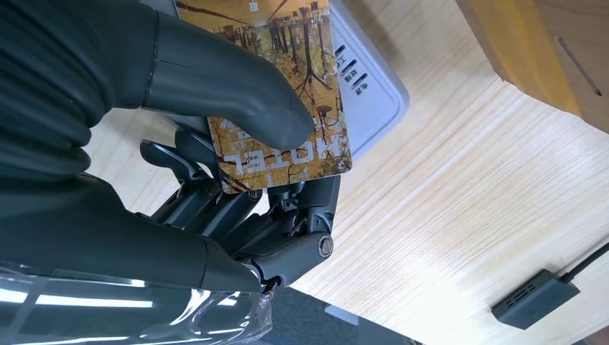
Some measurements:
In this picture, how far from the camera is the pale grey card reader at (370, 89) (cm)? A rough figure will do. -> 14
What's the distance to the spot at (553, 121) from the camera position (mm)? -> 212
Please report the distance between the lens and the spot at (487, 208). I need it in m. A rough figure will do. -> 0.24
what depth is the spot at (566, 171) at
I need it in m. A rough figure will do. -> 0.24
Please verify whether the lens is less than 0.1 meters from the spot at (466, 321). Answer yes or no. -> no
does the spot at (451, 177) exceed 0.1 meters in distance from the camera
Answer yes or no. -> yes
